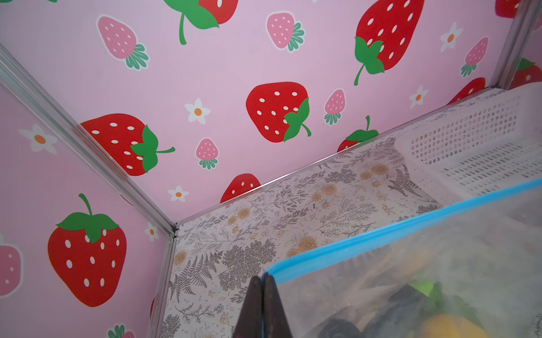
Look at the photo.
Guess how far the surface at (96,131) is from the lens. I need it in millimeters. 480 millimeters
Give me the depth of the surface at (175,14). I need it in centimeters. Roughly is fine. 40 centimeters
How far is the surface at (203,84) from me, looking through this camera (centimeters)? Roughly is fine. 48 centimeters
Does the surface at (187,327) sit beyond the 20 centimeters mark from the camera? Yes
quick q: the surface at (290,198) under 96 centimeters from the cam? Yes
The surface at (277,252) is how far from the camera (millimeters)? 460 millimeters
